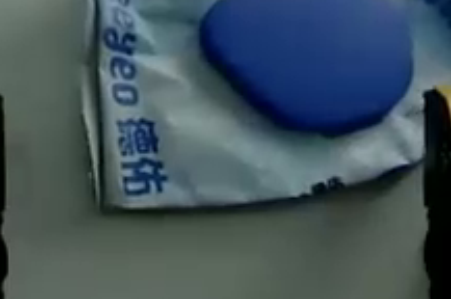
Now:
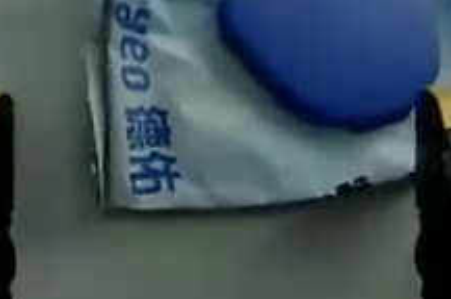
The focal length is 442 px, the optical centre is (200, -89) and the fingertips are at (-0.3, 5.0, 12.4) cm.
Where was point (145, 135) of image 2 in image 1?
[135, 143]
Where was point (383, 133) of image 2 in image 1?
[357, 137]
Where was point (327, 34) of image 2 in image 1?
[302, 47]
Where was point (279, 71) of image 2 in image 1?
[257, 83]
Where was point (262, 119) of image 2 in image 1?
[242, 127]
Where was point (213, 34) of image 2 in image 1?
[195, 52]
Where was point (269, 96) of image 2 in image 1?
[248, 106]
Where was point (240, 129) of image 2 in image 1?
[221, 137]
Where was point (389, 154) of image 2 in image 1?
[362, 157]
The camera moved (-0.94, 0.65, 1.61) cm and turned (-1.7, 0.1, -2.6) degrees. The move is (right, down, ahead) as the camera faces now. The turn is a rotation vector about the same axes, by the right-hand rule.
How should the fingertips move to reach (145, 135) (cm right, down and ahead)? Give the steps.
Match in image 1: (135, 143)
Lens distortion: too large to triangulate
Depth ≈ 11.7 cm
Right of the camera ≈ -1.6 cm
Down from the camera ≈ 6.6 cm
From the fingertips = (right, down, depth) - fingertips = (-1.6, 6.6, 11.7) - (-0.3, 5.0, 12.4) = (-1.3, 1.6, -0.7) cm
Would the fingertips close on that exact spot? maybe
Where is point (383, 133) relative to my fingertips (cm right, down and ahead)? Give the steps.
Match in image 1: (357, 137)
Lens distortion: too large to triangulate
Depth ≈ 14.2 cm
Right of the camera ≈ 6.9 cm
Down from the camera ≈ 8.4 cm
From the fingertips = (right, down, depth) - fingertips = (6.9, 8.4, 14.2) - (-0.3, 5.0, 12.4) = (7.2, 3.4, 1.8) cm
Would the fingertips close on that exact spot? no
